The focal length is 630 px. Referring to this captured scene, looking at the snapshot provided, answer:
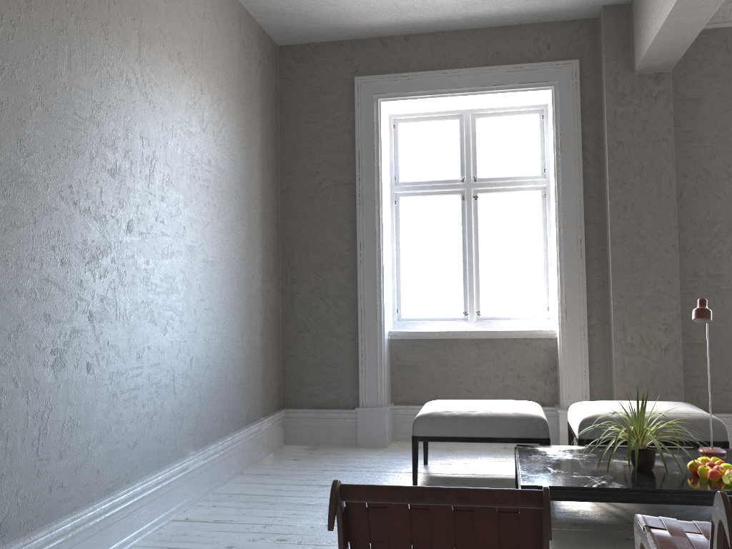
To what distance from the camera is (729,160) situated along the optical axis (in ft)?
15.3

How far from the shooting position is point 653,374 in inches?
178

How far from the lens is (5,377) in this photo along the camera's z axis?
2301 mm

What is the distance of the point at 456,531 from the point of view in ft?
5.01

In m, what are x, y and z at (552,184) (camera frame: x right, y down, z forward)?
(1.26, -0.71, 4.99)

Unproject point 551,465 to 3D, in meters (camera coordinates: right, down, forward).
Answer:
(0.81, 0.97, 3.23)

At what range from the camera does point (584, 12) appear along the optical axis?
4.78 m

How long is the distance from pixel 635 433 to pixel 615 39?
299cm

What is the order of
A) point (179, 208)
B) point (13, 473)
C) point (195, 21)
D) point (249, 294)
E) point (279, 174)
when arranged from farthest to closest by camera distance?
point (279, 174)
point (249, 294)
point (195, 21)
point (179, 208)
point (13, 473)

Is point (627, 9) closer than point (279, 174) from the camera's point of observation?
Yes

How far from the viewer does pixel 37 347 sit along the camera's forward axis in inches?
97.0

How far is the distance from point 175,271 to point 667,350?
335 cm

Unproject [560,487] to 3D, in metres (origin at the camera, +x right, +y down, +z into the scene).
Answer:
(0.76, 0.96, 2.86)

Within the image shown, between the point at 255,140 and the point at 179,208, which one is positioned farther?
the point at 255,140

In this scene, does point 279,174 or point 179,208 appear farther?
point 279,174

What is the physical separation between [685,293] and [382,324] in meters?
2.29

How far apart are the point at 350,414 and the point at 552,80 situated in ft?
9.98

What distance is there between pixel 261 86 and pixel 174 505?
310 cm

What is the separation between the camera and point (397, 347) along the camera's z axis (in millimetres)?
5246

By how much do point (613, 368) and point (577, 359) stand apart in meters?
0.28

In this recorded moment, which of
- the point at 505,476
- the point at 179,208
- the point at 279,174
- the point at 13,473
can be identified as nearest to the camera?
the point at 13,473

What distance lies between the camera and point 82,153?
109 inches

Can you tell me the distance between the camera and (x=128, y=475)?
3037mm
